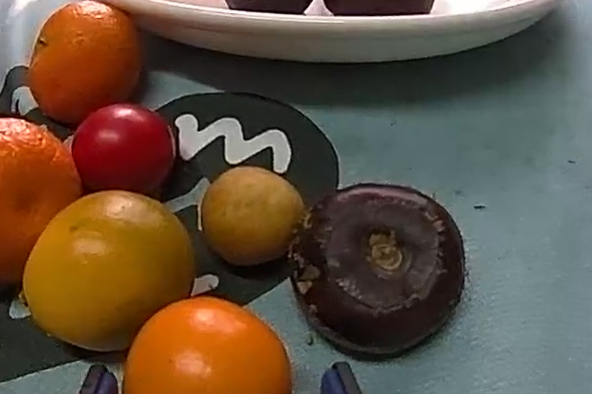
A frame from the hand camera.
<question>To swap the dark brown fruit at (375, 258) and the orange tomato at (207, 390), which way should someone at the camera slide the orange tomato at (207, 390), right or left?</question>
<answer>right</answer>
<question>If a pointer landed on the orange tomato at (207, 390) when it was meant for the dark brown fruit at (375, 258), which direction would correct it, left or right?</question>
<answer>right</answer>
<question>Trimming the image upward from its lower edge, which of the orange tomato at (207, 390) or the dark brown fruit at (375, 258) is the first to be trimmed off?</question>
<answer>the orange tomato</answer>
